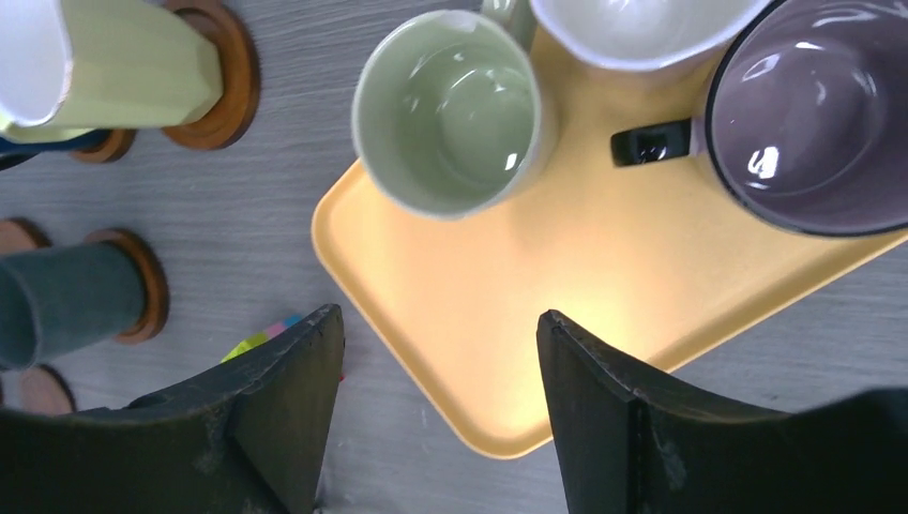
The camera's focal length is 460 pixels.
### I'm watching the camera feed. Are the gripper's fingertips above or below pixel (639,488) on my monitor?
above

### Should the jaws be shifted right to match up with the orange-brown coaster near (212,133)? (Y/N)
N

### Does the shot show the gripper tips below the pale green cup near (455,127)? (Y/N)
Y

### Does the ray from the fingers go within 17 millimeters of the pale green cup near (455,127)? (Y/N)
N

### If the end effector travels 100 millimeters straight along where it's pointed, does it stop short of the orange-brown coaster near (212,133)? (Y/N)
Y

